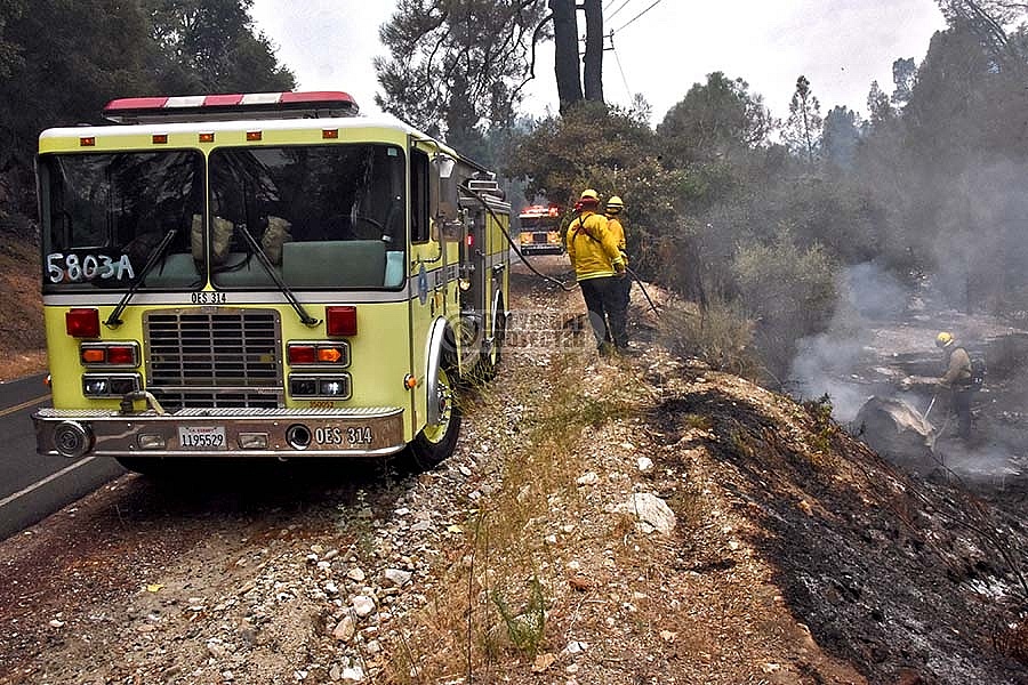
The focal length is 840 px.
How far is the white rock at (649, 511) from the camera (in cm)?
516.8
